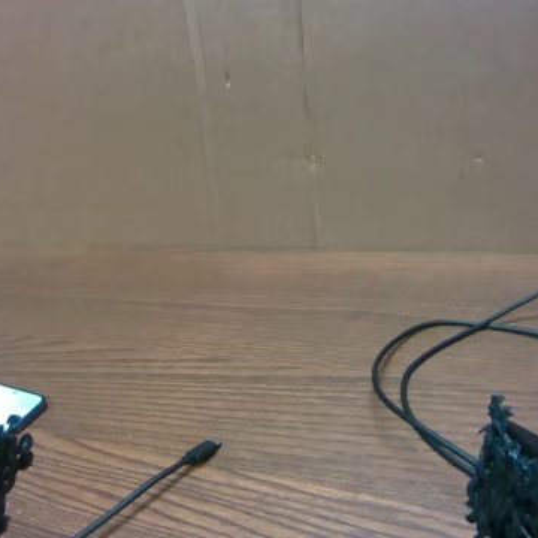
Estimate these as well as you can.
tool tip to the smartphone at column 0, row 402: 16.1 inches
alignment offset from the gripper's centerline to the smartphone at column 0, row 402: 8.8 inches left / 8.5 inches down
